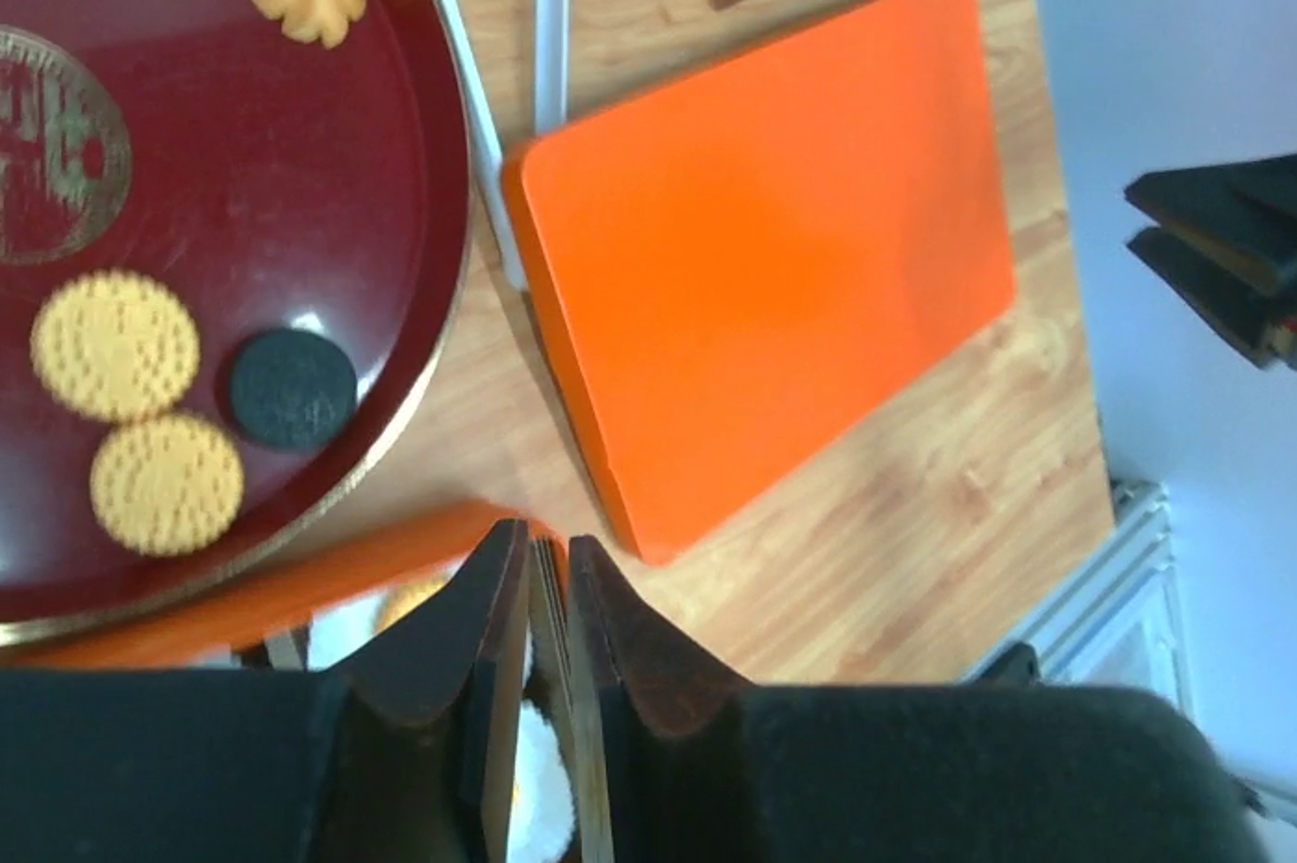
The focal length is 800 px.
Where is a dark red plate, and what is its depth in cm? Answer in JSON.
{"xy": [12, 141], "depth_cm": 24.8}
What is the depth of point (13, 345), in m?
0.254
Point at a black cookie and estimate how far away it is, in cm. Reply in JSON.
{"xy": [289, 380], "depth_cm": 28.6}
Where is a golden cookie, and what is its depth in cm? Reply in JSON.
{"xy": [115, 343], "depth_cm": 25.9}
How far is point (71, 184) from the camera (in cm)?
25.7
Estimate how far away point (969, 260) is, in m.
0.469
